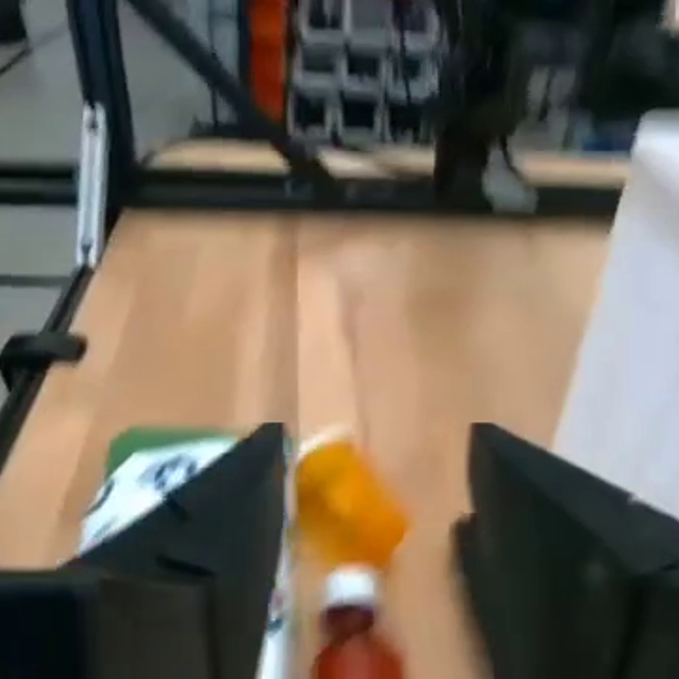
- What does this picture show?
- It shows a blurry view from a gripper over a wooden table, with an orange container, a white-capped red bottle and a green and white package near its dark jaws.
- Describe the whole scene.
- A wooden tabletop with a black metal frame along its edges is seen past two dark gripper jaws. Near the jaws are an orange container with a white end, a reddish bottle with a white cap, and a white and green package with dark markings, while a large white object stands on the right. Behind the table is a cluttered area with grey racks or bins, something orange and dark equipment.
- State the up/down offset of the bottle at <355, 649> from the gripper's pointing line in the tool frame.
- The up/down move of the end effector in its own frame that lines it up with the bottle at <355, 649> is 17.0 centimeters down.
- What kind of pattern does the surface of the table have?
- The table has a light brown wood grain with bands of slightly different shades.
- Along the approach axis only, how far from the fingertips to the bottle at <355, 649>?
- Depth-wise, along the approach, the bottle at <355, 649> lies in front of the fingers by 11.2 centimeters.
